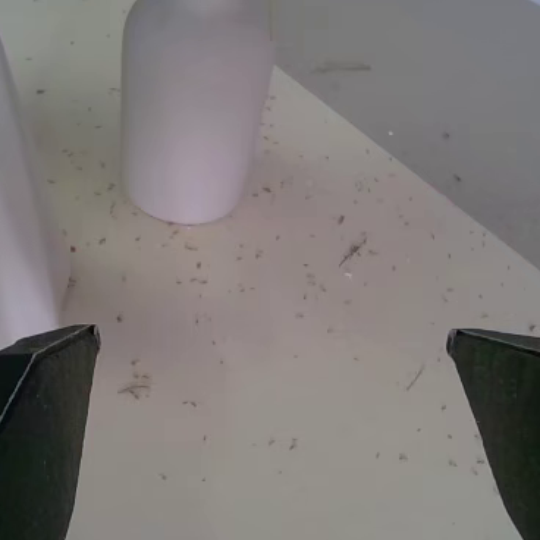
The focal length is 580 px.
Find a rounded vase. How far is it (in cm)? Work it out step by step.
Pixel: (195, 81)
Edge pixels: (122, 79), (269, 79)
Size in pixels = 269 - 122 = 147 px
Actual size: about 7.4 cm
Distance from the camera = focal length * actual size / size in pixels = 580 * 7.4 / 147 = 29.2 cm
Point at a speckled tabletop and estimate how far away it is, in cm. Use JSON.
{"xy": [382, 317], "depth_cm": 32.6}
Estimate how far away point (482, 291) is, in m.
0.356
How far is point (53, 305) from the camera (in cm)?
25.2
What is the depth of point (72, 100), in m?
0.402
